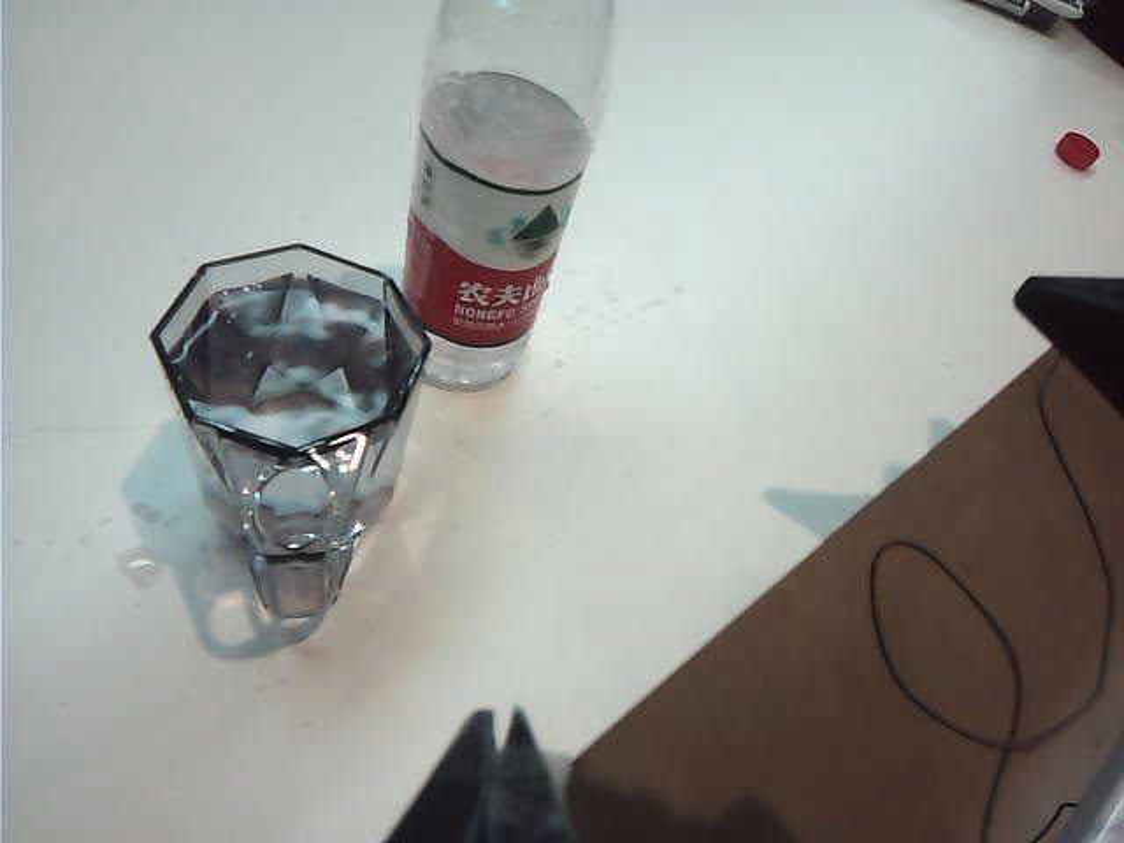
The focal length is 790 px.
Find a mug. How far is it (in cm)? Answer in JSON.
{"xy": [290, 413], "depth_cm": 24.8}
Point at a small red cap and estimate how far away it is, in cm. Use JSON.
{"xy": [1075, 148], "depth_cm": 66.9}
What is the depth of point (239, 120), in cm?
44.8
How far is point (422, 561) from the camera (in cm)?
33.4
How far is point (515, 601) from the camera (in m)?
0.336
